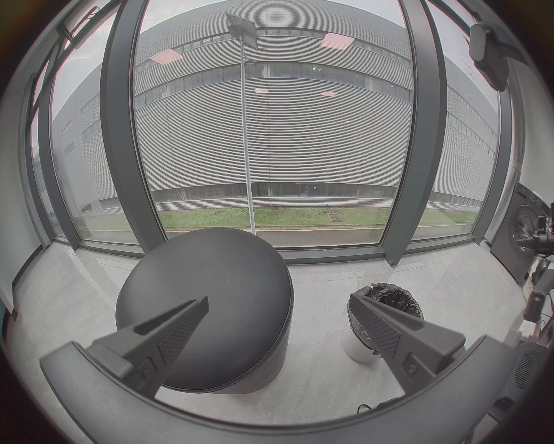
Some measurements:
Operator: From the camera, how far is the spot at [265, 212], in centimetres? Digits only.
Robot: 75.8
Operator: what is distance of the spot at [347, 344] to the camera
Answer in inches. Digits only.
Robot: 16.6
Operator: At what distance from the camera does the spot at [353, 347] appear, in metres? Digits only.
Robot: 0.380
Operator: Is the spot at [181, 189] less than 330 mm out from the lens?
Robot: no
